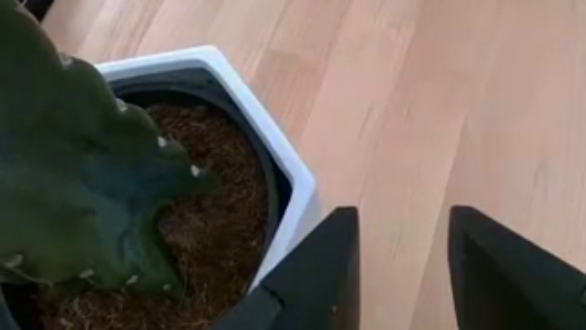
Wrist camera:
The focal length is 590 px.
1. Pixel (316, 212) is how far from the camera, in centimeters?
21.7 centimetres
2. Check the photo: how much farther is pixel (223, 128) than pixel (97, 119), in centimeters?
8.0 centimetres
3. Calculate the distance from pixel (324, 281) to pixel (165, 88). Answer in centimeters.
18.3 centimetres
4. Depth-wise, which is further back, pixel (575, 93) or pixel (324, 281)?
Pixel (575, 93)
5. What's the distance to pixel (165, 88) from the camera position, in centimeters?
24.1 centimetres
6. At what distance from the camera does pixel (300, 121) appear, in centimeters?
37.2 centimetres
